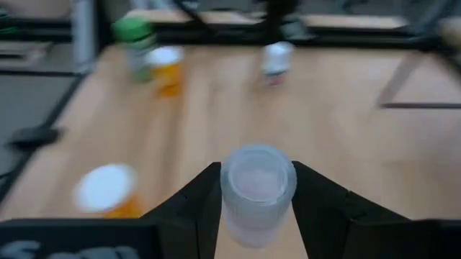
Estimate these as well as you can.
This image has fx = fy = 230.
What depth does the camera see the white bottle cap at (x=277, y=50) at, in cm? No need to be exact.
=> Approx. 37 centimeters
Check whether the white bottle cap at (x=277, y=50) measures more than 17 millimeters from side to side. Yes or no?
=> Yes
